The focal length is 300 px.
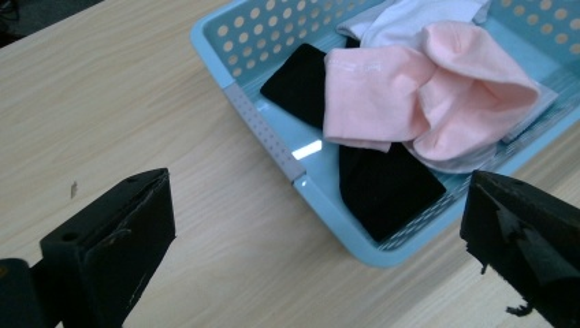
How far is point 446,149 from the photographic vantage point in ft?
0.754

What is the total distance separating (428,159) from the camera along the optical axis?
0.764 ft

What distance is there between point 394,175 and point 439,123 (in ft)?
0.174

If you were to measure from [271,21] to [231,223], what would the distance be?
17.5 cm

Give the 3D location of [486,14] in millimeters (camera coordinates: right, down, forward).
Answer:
(198, -151, 296)

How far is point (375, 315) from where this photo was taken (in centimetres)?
21.3

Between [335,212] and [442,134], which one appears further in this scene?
[442,134]

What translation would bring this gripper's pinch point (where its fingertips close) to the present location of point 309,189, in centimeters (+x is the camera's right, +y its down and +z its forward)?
(0.1, 0.6, 5.1)

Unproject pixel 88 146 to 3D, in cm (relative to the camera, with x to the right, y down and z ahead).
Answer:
(-19.2, -1.7, 28.0)

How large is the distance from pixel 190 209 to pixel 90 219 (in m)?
0.195

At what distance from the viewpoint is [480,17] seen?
0.292 metres

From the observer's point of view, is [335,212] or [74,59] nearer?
[335,212]

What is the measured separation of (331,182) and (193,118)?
0.146 meters

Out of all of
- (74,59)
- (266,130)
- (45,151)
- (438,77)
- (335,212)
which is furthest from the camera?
(74,59)

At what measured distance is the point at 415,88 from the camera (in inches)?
9.22

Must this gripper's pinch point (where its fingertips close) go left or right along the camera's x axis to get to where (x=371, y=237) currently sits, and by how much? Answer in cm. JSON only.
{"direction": "right", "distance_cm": 5.3}

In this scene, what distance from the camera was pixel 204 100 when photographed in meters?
0.293

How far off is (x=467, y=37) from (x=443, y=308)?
207 millimetres

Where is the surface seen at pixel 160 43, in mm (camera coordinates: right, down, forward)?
(-143, -134, 326)

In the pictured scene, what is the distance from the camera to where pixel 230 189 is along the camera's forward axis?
255 mm

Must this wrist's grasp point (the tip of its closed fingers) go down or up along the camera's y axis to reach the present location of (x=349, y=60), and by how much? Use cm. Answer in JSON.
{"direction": "up", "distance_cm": 9.2}

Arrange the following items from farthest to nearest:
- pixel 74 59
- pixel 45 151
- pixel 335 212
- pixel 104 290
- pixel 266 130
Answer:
1. pixel 74 59
2. pixel 45 151
3. pixel 266 130
4. pixel 335 212
5. pixel 104 290

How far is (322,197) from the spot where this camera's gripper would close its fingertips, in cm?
5.1

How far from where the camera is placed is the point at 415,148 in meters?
0.235

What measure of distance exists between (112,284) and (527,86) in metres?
0.244

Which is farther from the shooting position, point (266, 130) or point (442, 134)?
point (442, 134)

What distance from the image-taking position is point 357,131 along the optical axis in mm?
230
